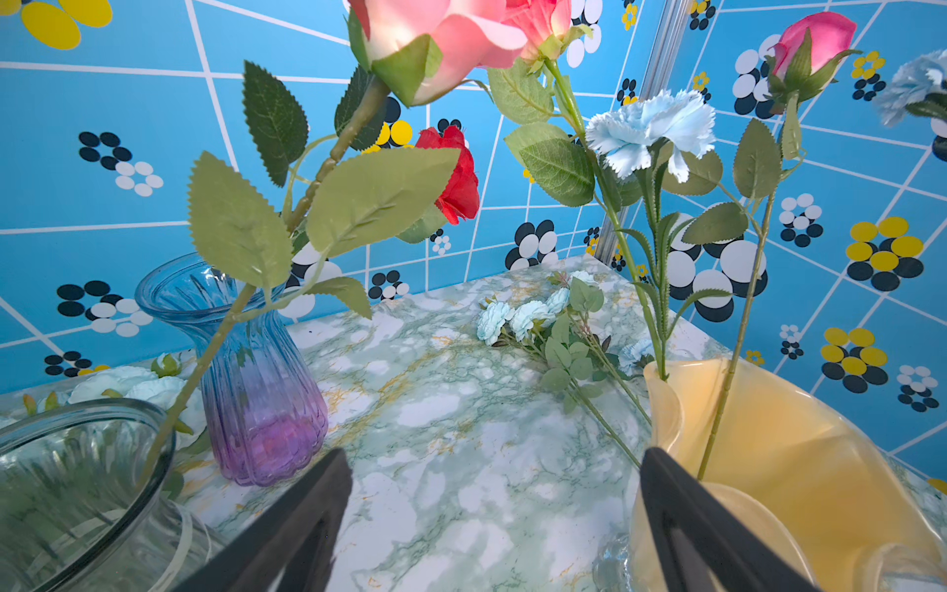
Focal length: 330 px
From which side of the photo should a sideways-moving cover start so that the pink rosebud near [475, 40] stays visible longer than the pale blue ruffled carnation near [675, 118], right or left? Right.
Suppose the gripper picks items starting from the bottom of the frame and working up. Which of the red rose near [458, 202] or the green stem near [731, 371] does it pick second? The red rose.
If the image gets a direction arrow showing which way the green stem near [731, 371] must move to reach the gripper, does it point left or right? Left.
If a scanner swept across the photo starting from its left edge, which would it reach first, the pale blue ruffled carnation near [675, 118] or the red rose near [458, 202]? The red rose.
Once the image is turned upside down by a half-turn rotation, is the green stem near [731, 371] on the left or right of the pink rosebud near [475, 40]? Left.
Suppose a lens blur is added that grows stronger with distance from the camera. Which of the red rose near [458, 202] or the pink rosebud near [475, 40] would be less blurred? The pink rosebud.
